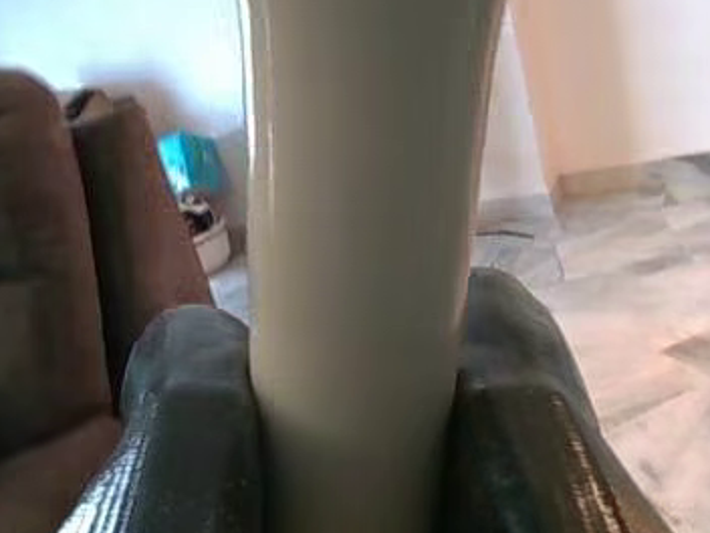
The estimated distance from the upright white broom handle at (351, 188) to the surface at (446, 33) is 0.5 inches.
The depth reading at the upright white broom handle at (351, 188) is 2.6 inches.
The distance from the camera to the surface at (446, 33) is 2.5 inches.
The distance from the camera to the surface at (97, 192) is 35.1 inches.
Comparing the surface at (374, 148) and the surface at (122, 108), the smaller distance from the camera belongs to the surface at (374, 148).
